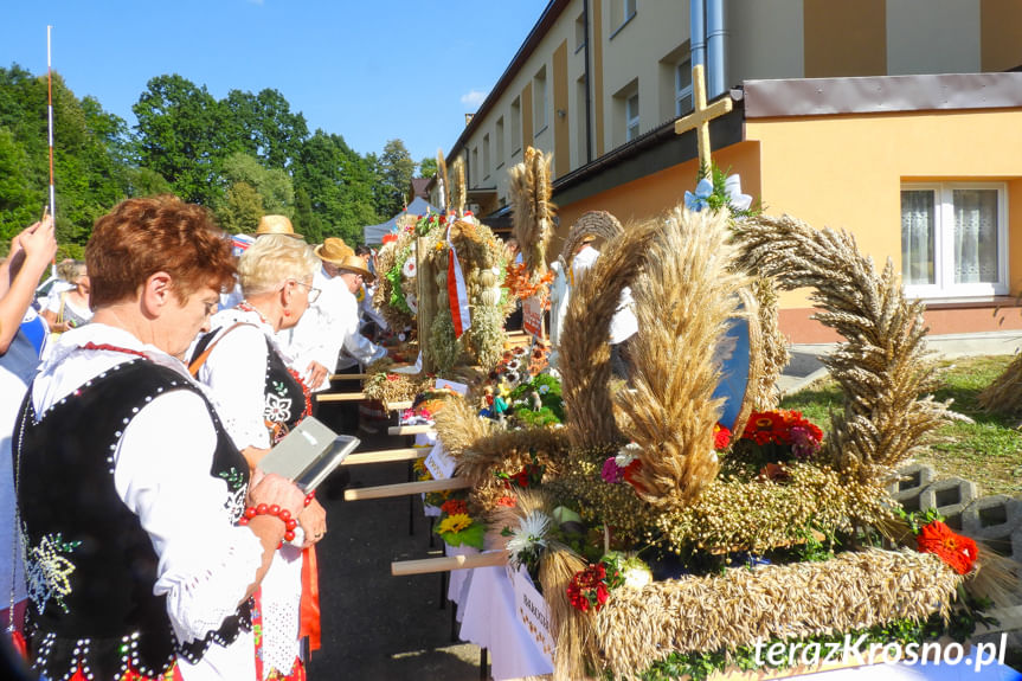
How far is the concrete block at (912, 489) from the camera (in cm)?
287.7
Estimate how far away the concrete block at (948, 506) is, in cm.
272.5
